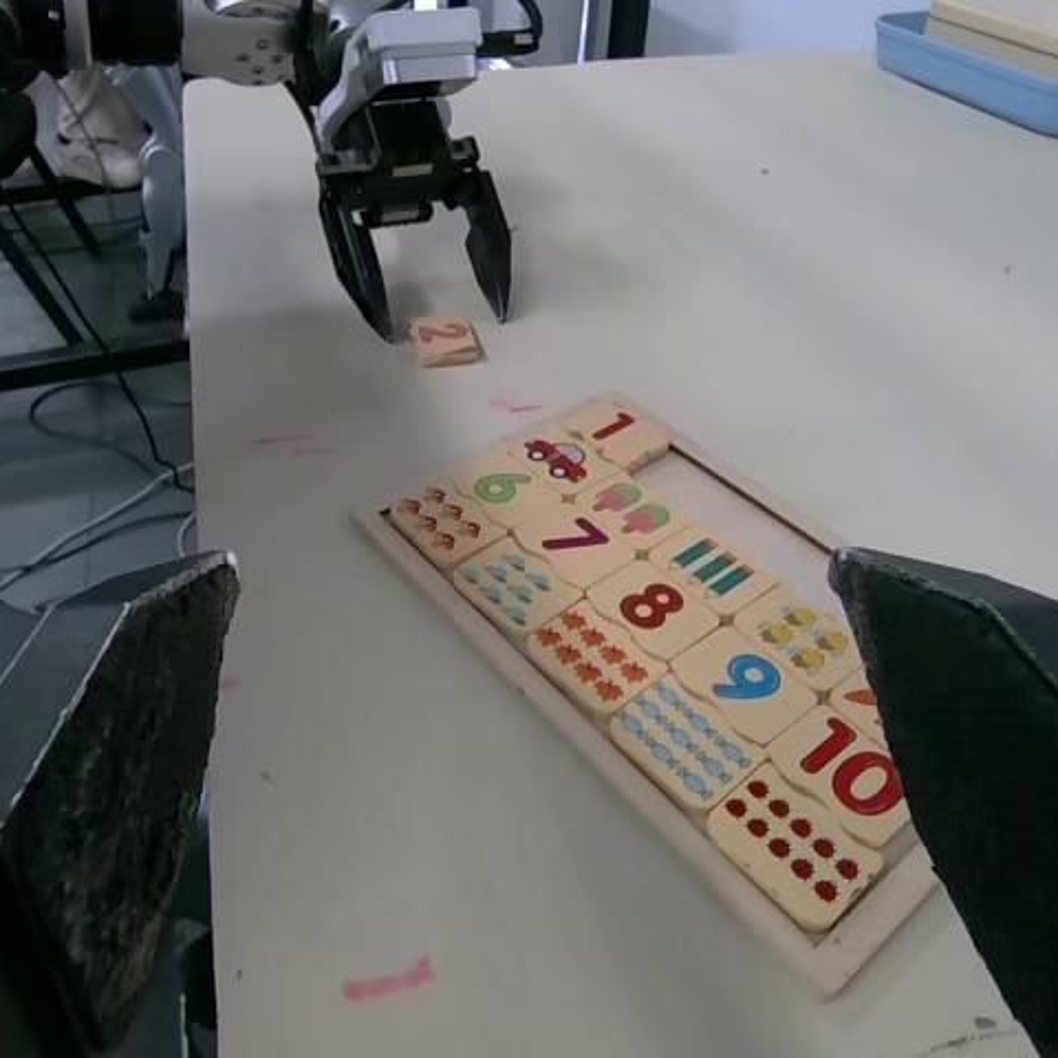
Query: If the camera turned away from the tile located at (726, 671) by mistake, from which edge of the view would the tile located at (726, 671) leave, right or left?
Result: Right.
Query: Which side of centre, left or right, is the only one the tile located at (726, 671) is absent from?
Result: Left.
